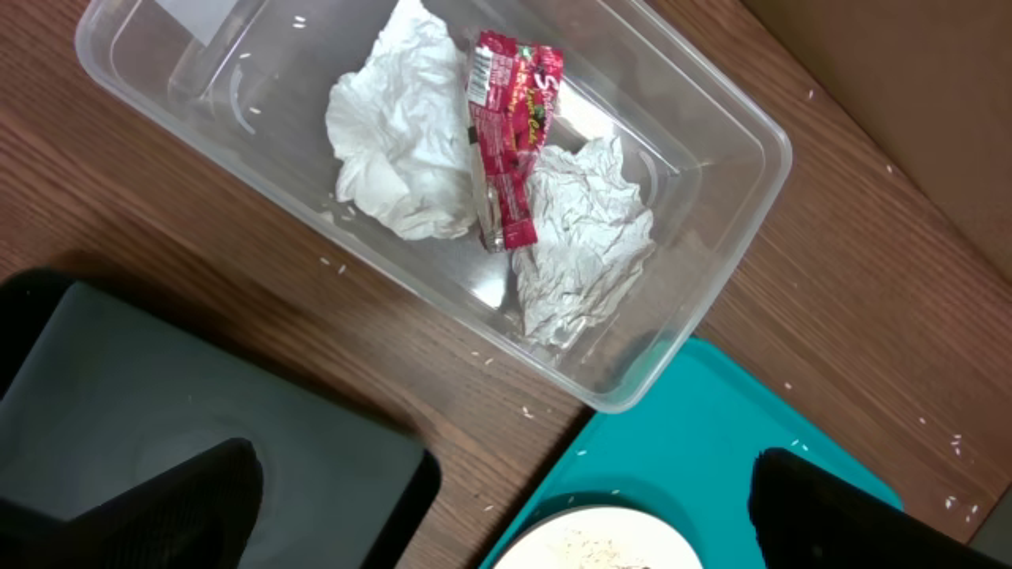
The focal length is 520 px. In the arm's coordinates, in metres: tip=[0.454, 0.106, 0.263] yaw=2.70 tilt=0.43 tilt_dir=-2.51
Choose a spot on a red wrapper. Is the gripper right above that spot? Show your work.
Red wrapper: at (514, 79)
Where the gripper would land: (422, 304)
Error right in the picture ≈ 0.056 m
Error up in the picture ≈ 0.146 m
Picture right, in the arm's axes = (cos(yaw), sin(yaw)) = (cos(2.70), sin(2.70)) = (-0.904, 0.427)
Picture up, in the arm's axes = (-sin(yaw), cos(yaw)) = (-0.427, -0.904)
Move = error right · picture right + error up · picture up = 0.056 · (-0.904, 0.427) + 0.146 · (-0.427, -0.904) = (-0.113, -0.108) m
Target = tip + move = (0.454, 0.106) + (-0.113, -0.108) = (0.341, -0.002) m
Length of the move = √((-0.113)² + (-0.108)²) = 0.156 m
Lined up (within 0.02 m)? 0.156 ≥ 0.02, so no
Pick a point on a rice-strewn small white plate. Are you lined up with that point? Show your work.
Rice-strewn small white plate: at (606, 536)
Where the gripper would land: (422, 304)
Error right in the picture ≈ 0.137 m
Error up in the picture ≈ -0.180 m
Picture right, in the arm's axes = (cos(yaw), sin(yaw)) = (cos(2.70), sin(2.70)) = (-0.904, 0.427)
Picture up, in the arm's axes = (-sin(yaw), cos(yaw)) = (-0.427, -0.904)
Move = error right · picture right + error up · picture up = 0.137 · (-0.904, 0.427) + (-0.180) · (-0.427, -0.904) = (-0.047, 0.221) m
Target = tip + move = (0.454, 0.106) + (-0.047, 0.221) = (0.407, 0.327) m
Length of the move = √((-0.047)² + 0.221²) = 0.226 m
Lined up (within 0.02 m)? 0.226 ≥ 0.02, so no
